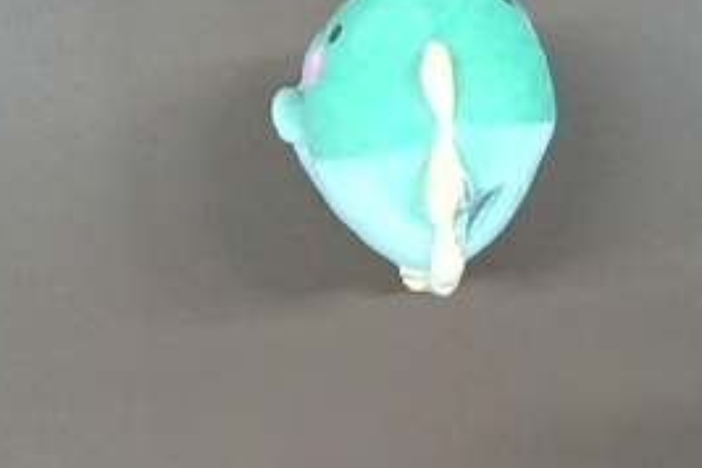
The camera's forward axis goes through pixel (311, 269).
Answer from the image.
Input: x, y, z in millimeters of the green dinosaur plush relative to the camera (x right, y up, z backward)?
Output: 41, 59, -385
